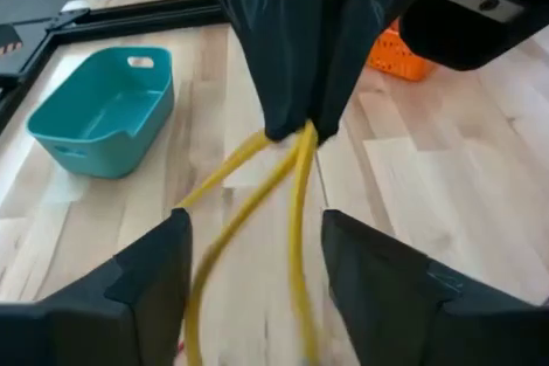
the orange basket located at <393, 60> vertical displacement from end effector boresight, wrist camera: 17mm up.
required lateral move for the orange basket located at <393, 60>: Right.
distance, fingertips to the teal basket located at <95, 125>: 363mm.
